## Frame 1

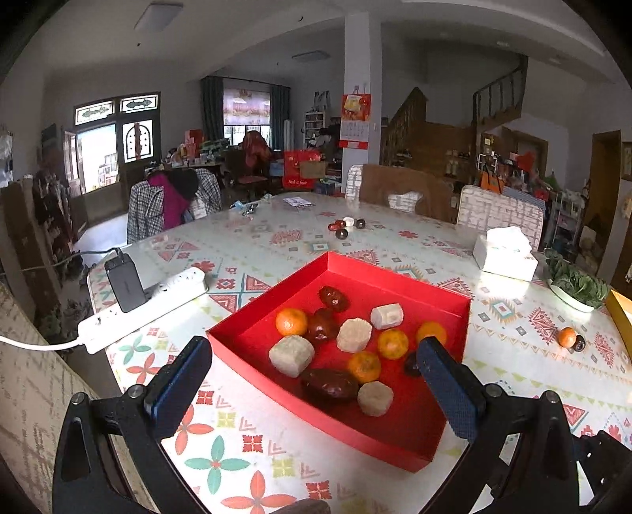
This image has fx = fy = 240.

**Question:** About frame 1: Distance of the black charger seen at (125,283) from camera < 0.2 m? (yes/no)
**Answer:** No

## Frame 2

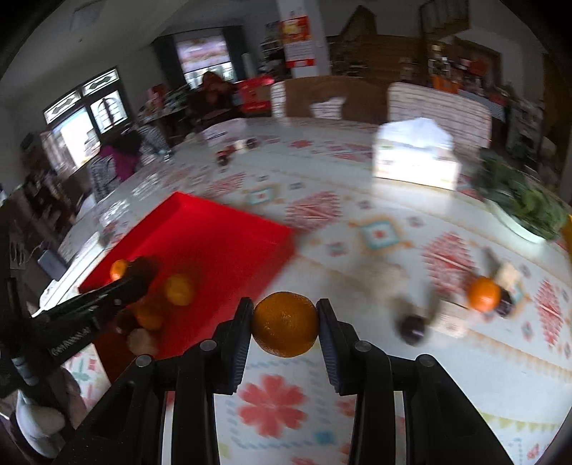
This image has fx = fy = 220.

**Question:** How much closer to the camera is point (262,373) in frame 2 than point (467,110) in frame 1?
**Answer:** 2.992 m

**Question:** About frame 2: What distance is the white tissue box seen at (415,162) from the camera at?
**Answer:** 0.266 m

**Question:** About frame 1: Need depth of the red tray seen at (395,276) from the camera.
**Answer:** 0.338 m

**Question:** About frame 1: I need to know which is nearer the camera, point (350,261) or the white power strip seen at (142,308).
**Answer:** The white power strip seen at (142,308)

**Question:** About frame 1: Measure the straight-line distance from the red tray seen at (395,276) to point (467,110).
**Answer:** 4.892 m

